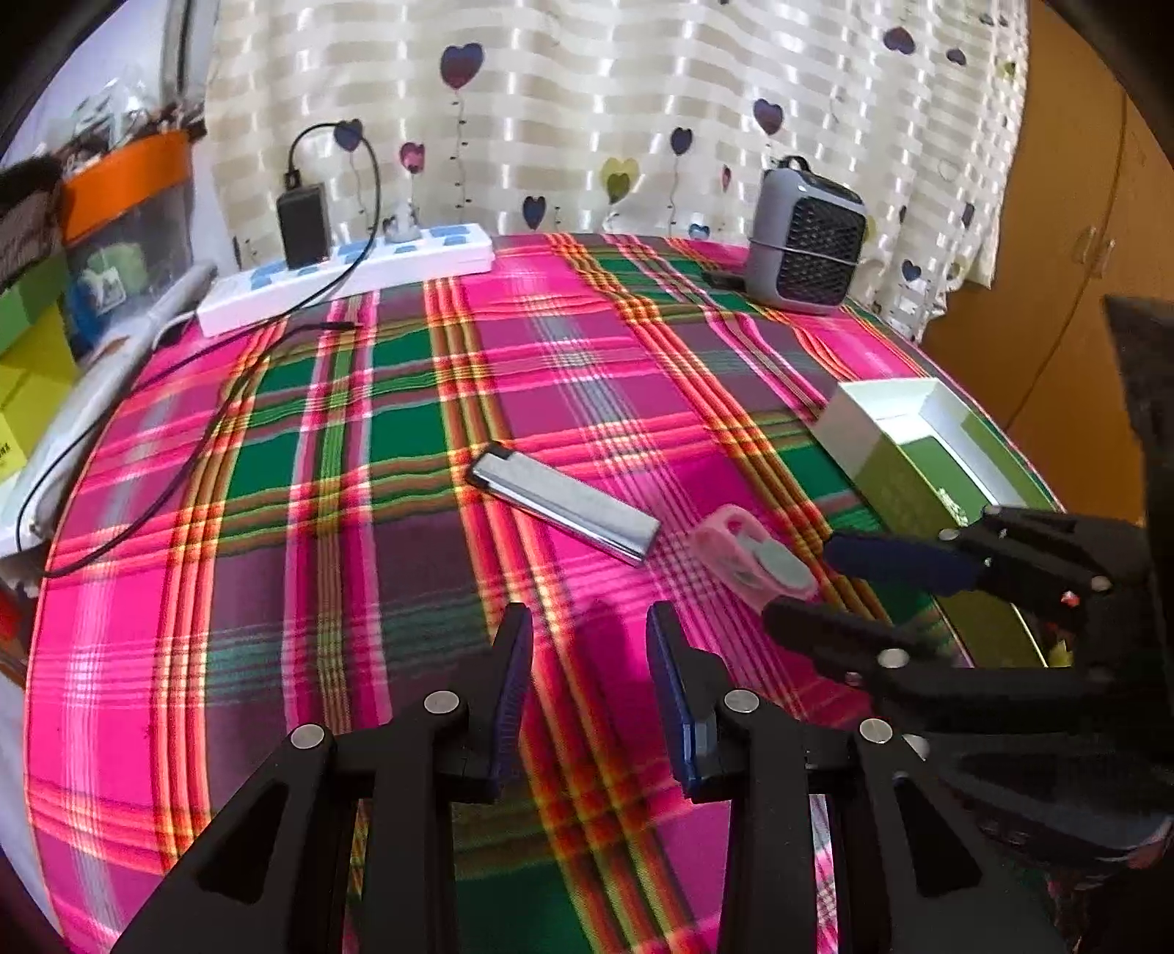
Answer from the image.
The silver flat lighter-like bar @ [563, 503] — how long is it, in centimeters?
8 cm or so.

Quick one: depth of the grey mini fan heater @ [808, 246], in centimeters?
The depth is 31 cm.

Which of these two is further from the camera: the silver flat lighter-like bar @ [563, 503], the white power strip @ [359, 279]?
The white power strip is further.

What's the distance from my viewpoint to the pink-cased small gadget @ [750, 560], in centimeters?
Around 15 cm.

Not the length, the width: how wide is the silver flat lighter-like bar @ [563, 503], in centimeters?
Somewhere near 2 cm.

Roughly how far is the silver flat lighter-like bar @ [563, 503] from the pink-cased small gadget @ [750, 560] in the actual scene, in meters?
That's roughly 0.07 m.

